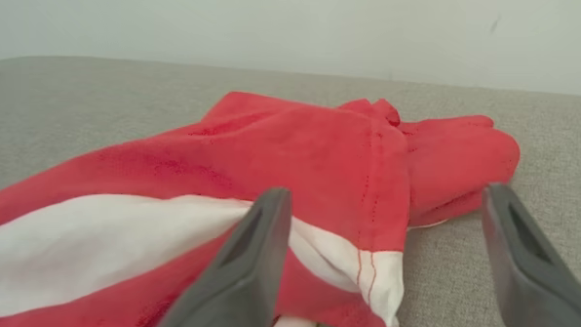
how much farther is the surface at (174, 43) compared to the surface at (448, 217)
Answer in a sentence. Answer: The distance from the camera to the surface at (174, 43) exceeds that to the surface at (448, 217) by 495 millimeters.
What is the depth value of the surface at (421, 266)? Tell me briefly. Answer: The depth of the surface at (421, 266) is 207 millimeters.
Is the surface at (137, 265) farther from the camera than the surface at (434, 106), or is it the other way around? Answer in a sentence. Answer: Comparing how far the surface at (137, 265) and the surface at (434, 106) are from the camera, the farther is the surface at (434, 106).
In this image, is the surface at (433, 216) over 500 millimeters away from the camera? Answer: No
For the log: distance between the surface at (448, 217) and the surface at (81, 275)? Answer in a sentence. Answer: The actual distance between the surface at (448, 217) and the surface at (81, 275) is close to 150 millimeters.
